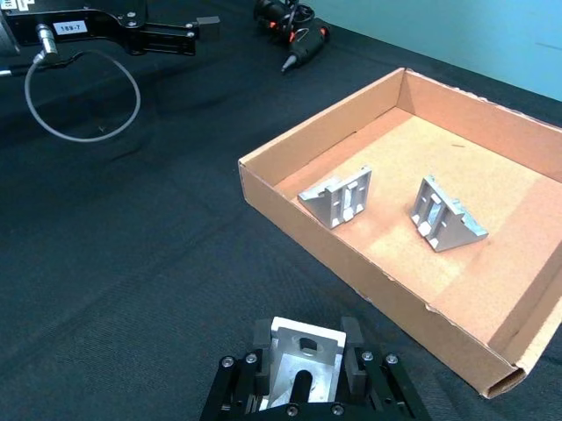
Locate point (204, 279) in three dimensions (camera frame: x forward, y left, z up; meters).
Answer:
(0.226, 0.050, -0.045)

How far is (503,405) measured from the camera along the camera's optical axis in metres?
0.173

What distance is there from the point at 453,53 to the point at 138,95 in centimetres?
64.0

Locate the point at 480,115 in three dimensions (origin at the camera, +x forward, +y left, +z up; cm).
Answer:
(30.1, -17.6, 8.4)

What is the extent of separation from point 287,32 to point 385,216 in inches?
12.24

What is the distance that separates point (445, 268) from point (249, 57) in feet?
1.171

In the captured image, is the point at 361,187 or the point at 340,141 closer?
the point at 361,187

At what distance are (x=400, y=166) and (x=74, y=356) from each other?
0.275 meters

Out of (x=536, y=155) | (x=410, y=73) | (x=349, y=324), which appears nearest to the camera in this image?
(x=349, y=324)

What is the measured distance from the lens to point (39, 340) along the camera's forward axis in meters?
0.200

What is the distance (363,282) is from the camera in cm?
20.4

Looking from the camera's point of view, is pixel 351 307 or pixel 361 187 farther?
pixel 361 187

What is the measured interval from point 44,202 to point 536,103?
1.569ft

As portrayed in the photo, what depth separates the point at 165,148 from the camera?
0.319 metres

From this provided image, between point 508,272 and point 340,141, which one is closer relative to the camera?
point 508,272

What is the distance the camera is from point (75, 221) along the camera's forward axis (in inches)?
10.25

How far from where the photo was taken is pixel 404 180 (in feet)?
0.947

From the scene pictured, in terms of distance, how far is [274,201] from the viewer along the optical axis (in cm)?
23.5

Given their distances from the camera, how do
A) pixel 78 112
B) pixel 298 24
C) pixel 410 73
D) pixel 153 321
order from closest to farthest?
1. pixel 153 321
2. pixel 410 73
3. pixel 78 112
4. pixel 298 24

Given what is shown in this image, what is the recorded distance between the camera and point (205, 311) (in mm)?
211

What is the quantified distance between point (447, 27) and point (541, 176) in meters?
0.509

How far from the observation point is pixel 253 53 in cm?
45.5

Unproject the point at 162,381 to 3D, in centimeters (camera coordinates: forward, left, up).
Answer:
(18.5, 6.4, -9.2)
